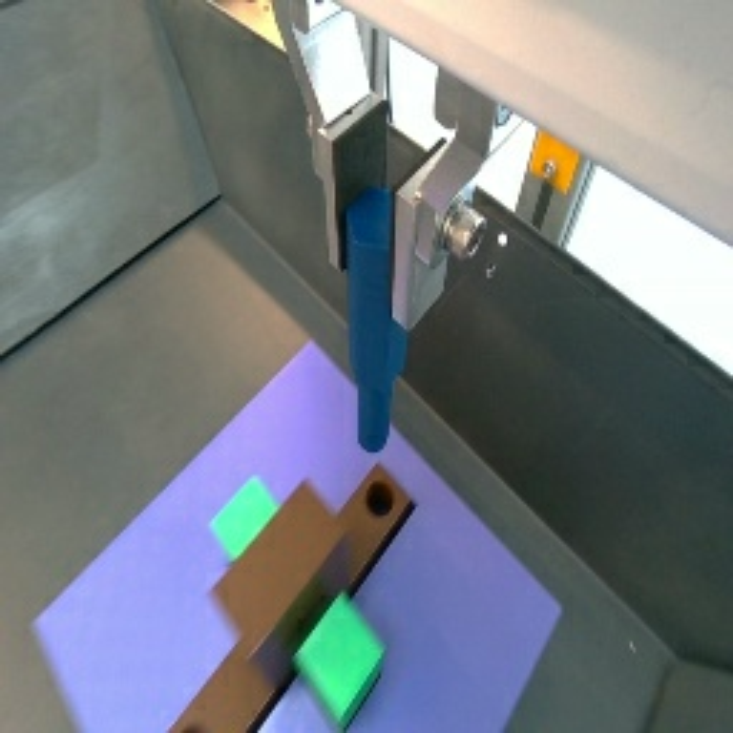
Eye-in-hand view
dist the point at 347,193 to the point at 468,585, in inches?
It comes to 8.3 in.
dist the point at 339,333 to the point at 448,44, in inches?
It comes to 14.4 in.
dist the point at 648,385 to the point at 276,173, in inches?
It comes to 13.6 in.
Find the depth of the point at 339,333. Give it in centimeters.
43.9 cm or so.
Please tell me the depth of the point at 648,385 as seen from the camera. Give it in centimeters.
Close to 27.3 cm.
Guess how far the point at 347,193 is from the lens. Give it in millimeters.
I'd say 147 mm.
